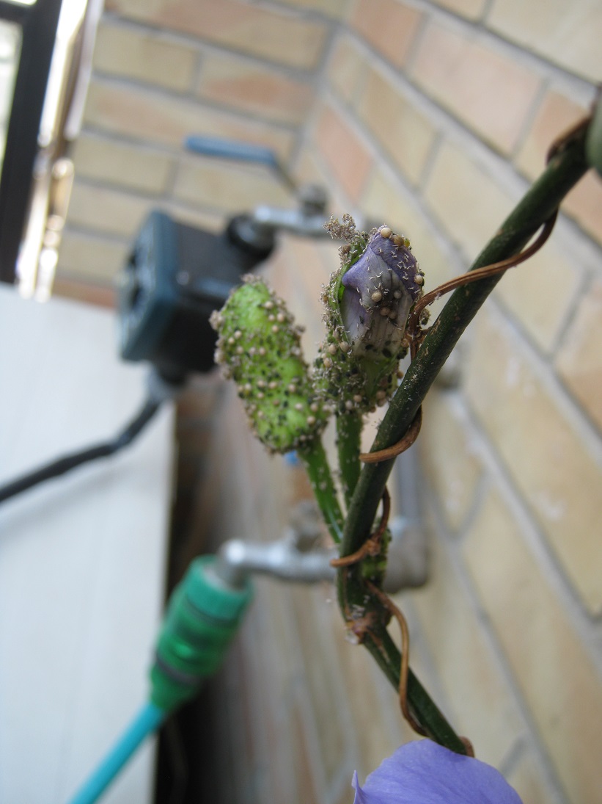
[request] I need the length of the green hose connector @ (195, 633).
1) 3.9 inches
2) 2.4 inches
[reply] 2
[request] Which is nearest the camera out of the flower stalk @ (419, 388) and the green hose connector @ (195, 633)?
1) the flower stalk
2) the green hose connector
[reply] 1
